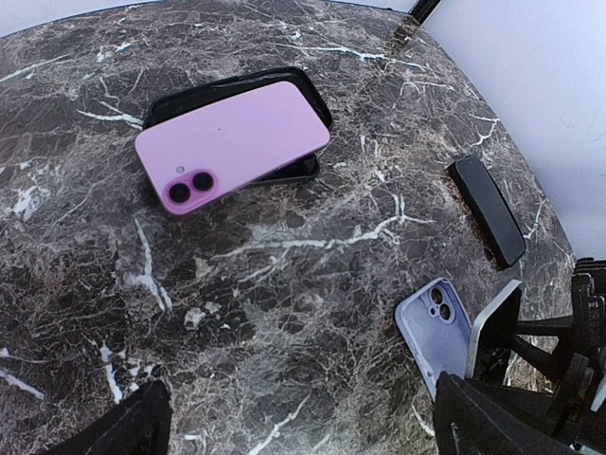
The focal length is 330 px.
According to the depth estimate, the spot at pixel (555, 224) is 18 in from the camera.
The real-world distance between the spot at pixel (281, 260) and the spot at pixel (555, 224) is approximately 21 in.
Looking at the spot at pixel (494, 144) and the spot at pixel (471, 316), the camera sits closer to the spot at pixel (471, 316).
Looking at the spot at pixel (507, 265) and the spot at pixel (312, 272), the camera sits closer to the spot at pixel (312, 272).
